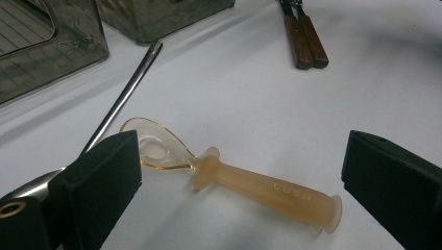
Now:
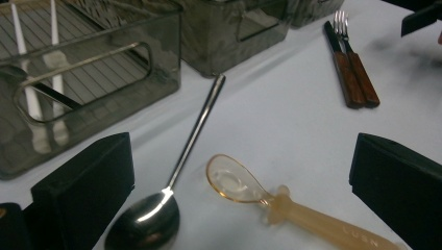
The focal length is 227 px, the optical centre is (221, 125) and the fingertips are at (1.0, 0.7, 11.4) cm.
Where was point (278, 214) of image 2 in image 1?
[205, 177]
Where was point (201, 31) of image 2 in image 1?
out of view
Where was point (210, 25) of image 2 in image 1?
out of view
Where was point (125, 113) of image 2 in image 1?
[37, 83]
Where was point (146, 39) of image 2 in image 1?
out of view
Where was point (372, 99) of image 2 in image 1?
[320, 58]
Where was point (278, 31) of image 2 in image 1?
out of view
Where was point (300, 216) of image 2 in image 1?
[230, 177]
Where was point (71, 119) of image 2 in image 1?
out of view
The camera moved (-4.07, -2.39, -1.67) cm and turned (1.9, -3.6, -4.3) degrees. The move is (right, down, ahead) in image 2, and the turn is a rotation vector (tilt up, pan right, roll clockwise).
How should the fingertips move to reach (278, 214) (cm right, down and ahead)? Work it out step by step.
Match in image 1: (205, 177)
Lens distortion: small
With the camera's turn undone = (205, 177) rotated by (-1.9, 3.6, 4.3) degrees = (215, 184)
Shift in x = 215 - 278 = -63 px
Pixels from centre = 215 - 221 = -6 px
Depth = (focal length · move right - pixels from centre · move ahead) / shift = (227 · (-4.07) - (-6) · (-1.67)) / (-63) = (-923.89 - 10.02) / (-63) = -933.91 / (-63) = 14.8 cm
Right of the camera = (x - centre x) · depth / focal length = (278 - 221) · 14.8 / 227 = 3.7 cm
Down from the camera = (y - centre y) · depth / focal length = (214 - 125) · 14.8 / 227 = 5.8 cm
Offset = (right, down, depth) - fingertips = (3.7, 5.8, 14.8) - (1.0, 0.7, 11.4) = (2.7, 5.1, 3.4) cm
Would closing now pinch that exact spot? no
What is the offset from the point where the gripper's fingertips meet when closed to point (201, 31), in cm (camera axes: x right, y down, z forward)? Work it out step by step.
Match in image 1: out of view, so can't triangulate
Estimated depth ≈ 20.3 cm
Right of the camera = (x - centre x) · depth / focal length = (201 - 221) · 20.3 / 227 = -1.8 cm
Down from the camera = (y - centre y) · depth / focal length = (31 - 125) · 20.3 / 227 = -8.4 cm
Offset = (right, down, depth) - fingertips = (-1.8, -8.4, 20.3) - (1.0, 0.7, 11.4) = (-2.8, -9.1, 8.9) cm
Would closing now pinch that exact spot? no
